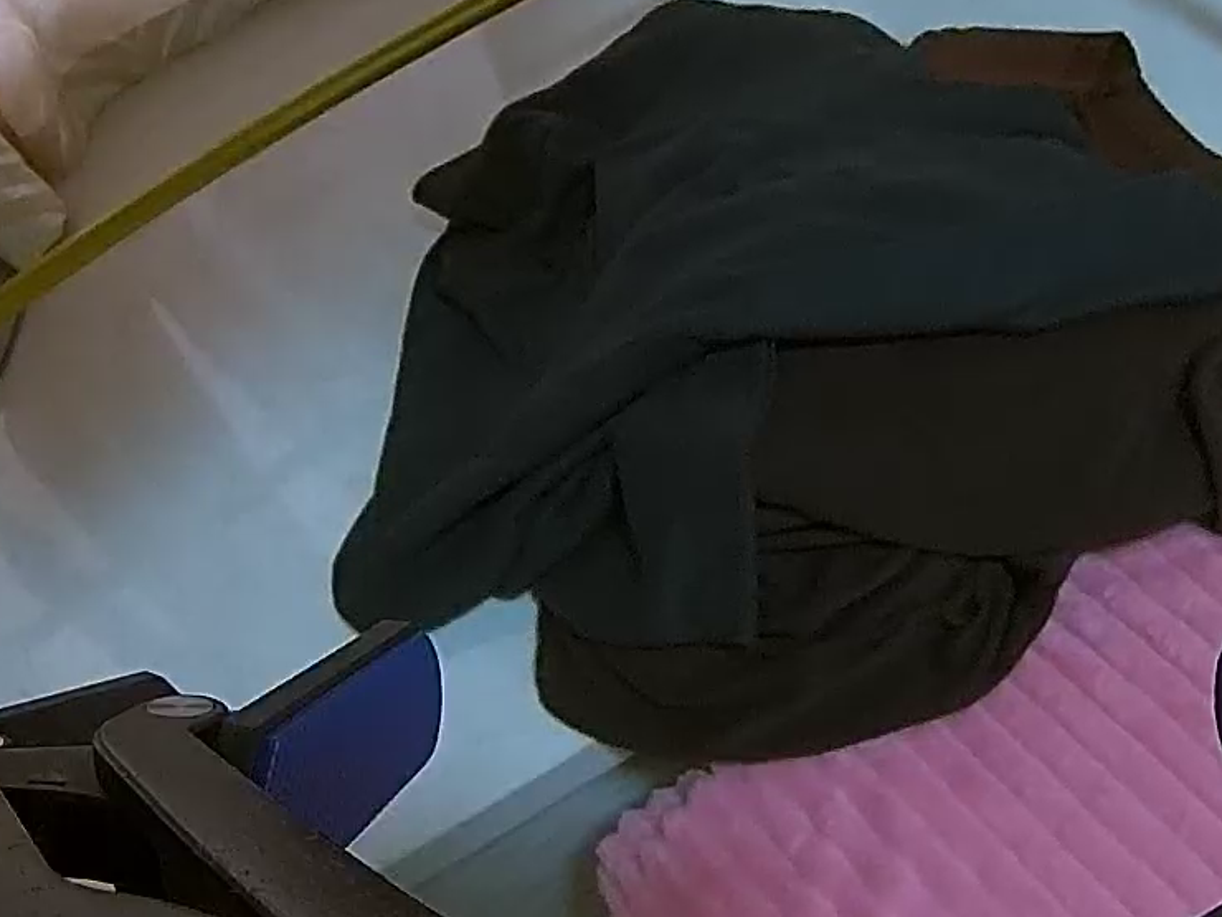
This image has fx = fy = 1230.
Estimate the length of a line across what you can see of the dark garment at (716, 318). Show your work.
Physical size ~ 48.9 cm
Edges: (335, 566), (1065, 92)
Size in pixels = sqrt((1065 - 335)**2 + (566 - 92)**2) = 870 px
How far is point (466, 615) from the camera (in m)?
0.626
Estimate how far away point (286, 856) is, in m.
0.068
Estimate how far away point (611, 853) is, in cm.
57.1
